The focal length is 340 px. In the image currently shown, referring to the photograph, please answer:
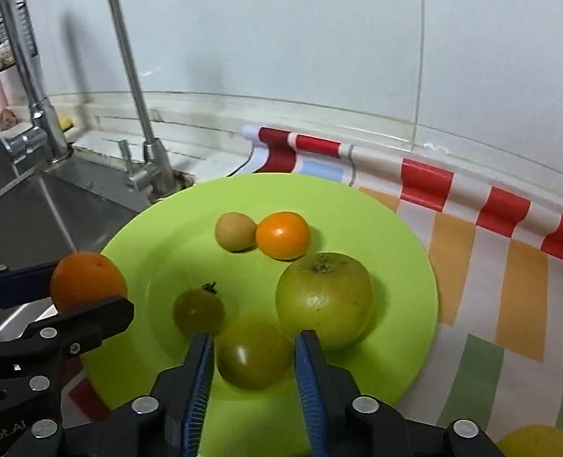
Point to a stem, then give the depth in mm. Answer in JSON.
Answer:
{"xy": [209, 288], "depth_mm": 189}

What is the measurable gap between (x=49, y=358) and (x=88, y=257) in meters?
0.067

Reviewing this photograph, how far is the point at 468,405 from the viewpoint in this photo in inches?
5.73

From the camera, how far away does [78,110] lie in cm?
50.8

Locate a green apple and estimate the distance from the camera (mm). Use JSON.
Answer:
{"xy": [324, 300], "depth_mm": 153}

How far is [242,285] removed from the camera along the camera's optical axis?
0.216 m

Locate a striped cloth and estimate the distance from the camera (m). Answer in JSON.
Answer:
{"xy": [527, 311], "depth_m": 0.186}

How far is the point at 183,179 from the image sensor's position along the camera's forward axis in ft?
1.153

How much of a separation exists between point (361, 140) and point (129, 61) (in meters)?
0.213

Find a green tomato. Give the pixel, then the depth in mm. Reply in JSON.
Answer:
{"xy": [255, 355], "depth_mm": 105}

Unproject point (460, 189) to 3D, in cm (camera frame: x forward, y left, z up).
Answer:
(24.2, -14.0, 3.2)

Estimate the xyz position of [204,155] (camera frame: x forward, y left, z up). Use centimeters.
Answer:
(37.3, 8.5, 8.2)

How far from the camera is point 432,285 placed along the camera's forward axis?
0.186 meters

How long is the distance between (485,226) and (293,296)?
19.1 cm

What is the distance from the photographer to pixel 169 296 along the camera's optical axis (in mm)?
210

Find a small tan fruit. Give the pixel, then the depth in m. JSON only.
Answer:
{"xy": [235, 231], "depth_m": 0.228}

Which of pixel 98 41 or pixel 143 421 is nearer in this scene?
pixel 143 421

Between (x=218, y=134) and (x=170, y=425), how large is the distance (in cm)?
33.8

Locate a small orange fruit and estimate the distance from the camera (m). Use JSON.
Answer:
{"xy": [283, 236], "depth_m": 0.216}

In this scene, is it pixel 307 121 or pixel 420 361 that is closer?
pixel 420 361

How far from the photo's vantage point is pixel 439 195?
10.33 inches

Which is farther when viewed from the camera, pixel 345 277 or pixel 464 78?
pixel 464 78

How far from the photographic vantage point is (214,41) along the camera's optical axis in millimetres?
312
